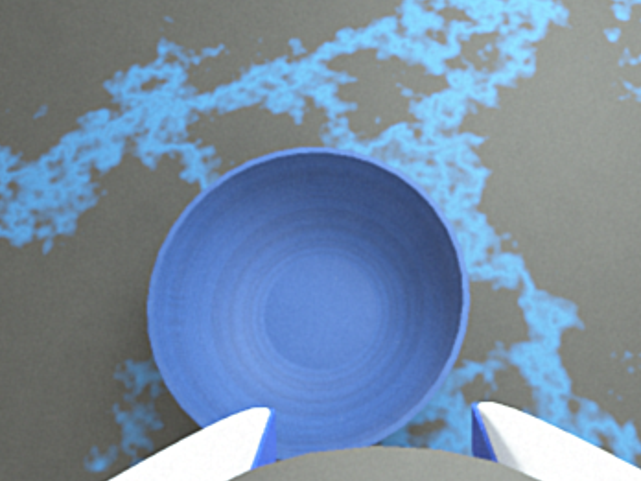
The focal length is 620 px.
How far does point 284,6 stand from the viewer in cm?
42.7

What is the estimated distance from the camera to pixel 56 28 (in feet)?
1.457

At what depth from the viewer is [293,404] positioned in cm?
32.4

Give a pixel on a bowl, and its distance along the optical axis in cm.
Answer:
(310,299), 35.0 cm

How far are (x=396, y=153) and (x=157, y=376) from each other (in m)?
0.188

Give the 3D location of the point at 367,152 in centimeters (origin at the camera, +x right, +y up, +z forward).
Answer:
(3.0, 5.4, 38.1)

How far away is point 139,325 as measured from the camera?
1.191 feet

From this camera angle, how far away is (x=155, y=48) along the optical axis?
1.404ft

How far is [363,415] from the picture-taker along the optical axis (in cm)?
30.6

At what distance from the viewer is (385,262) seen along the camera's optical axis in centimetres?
34.7

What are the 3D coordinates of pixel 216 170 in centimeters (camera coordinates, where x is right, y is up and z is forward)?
(-6.2, 4.2, 39.1)

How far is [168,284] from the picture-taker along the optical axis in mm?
325
